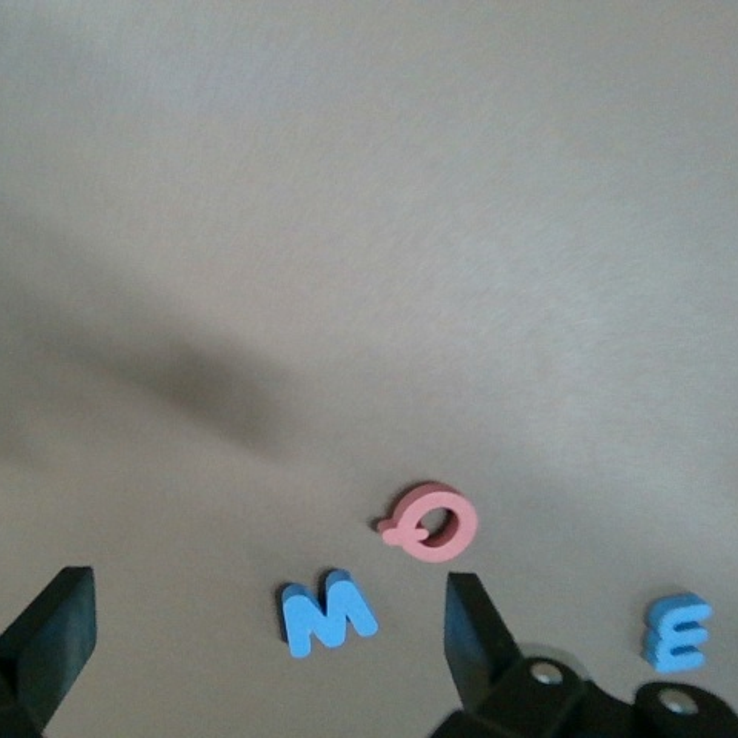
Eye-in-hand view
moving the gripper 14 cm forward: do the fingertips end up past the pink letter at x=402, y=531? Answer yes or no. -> yes
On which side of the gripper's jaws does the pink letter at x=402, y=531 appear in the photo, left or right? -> right
